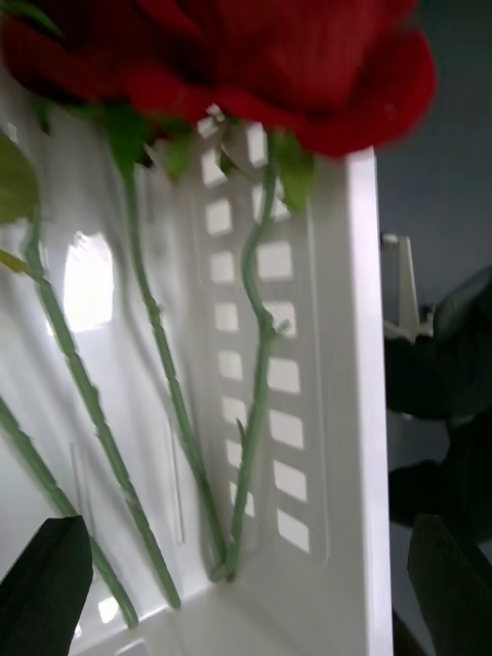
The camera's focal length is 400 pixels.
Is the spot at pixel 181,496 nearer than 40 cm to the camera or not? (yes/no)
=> Yes
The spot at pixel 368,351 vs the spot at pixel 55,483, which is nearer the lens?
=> The spot at pixel 368,351
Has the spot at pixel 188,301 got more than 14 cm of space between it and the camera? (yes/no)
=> Yes
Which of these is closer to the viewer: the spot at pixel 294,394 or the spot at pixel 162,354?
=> The spot at pixel 294,394
